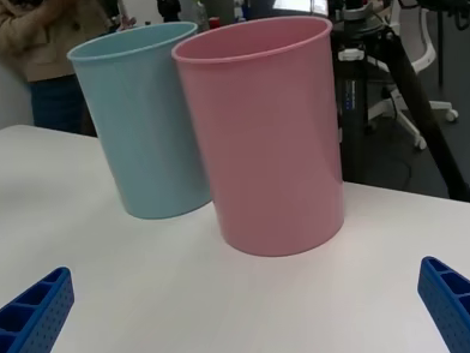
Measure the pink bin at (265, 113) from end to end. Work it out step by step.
Actual size: about 26.3 cm
Edge pixels: (250, 22), (267, 254)
Size in pixels = sqrt((267 - 250)^2 + (254 - 22)^2) = 233 px
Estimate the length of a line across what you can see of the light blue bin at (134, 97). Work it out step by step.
Actual size: about 25.0 cm
Edge pixels: (131, 31), (146, 217)
Size in pixels = sqrt((146 - 131)^2 + (217 - 31)^2) = 187 px
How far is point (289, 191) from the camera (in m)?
0.465
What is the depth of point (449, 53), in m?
3.498
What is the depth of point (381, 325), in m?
0.387
